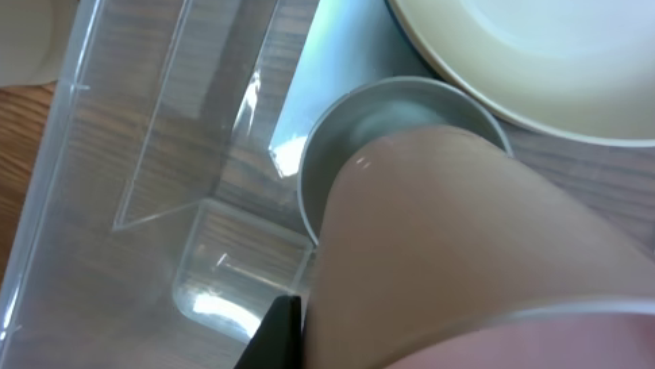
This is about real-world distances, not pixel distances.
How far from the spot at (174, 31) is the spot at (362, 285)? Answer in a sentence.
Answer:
The spot at (174, 31) lies at a distance from the spot at (362, 285) of about 12 cm.
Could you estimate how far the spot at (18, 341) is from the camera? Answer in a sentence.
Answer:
The z-distance from the camera to the spot at (18, 341) is 14 cm.
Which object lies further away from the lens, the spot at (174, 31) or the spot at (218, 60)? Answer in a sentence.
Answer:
In this photo, of the spot at (174, 31) and the spot at (218, 60), the more distant one is the spot at (218, 60).
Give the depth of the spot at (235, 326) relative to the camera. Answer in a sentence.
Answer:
The spot at (235, 326) lies at roughly 27 cm from the camera.
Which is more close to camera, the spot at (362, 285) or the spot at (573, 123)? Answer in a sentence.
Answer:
The spot at (362, 285) and the spot at (573, 123) differ in depth, and the closer of them is the spot at (362, 285).
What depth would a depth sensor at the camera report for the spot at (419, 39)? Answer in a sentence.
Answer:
Along the camera's viewing axis, the spot at (419, 39) is 15 cm out.
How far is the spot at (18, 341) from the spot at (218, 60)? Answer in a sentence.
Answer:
The estimated distance from the spot at (218, 60) to the spot at (18, 341) is 13 cm.
